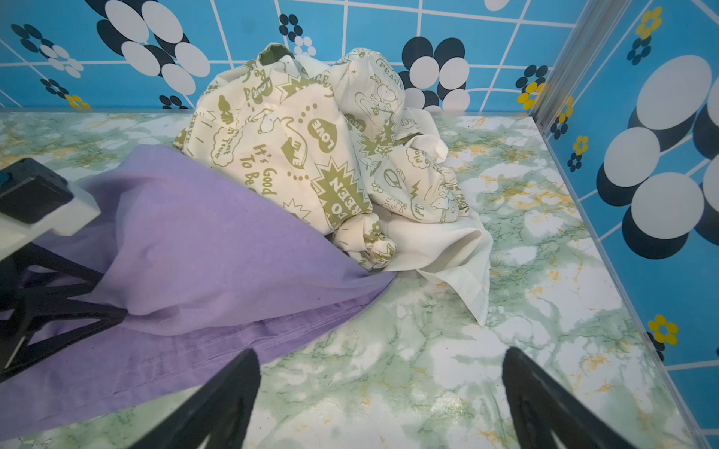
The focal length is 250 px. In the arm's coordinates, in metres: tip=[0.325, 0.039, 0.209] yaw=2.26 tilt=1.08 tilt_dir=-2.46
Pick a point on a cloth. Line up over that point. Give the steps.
Cloth: pixel (225, 278)
Spot straight below the gripper: (371, 389)
Gap right in the image: about -0.125 m
Gap up in the image: about 0.070 m
Image right, in the arm's axes = (cos(yaw), sin(yaw)) = (cos(2.26), sin(2.26)) = (-0.636, 0.772)
Image up, in the arm's axes = (-sin(yaw), cos(yaw)) = (-0.772, -0.636)
Move = gap right * image right + gap up * image up = -0.125 * (-0.636, 0.772) + 0.070 * (-0.772, -0.636) = (0.025, -0.141) m
Goal = tip + move = (0.325, 0.039) + (0.025, -0.141) = (0.350, -0.102) m
Distance to move = sqrt(0.025^2 + (-0.141)^2) = 0.143 m
Lined up before the move (within 0.02 m)? 0.143 >= 0.02, so no
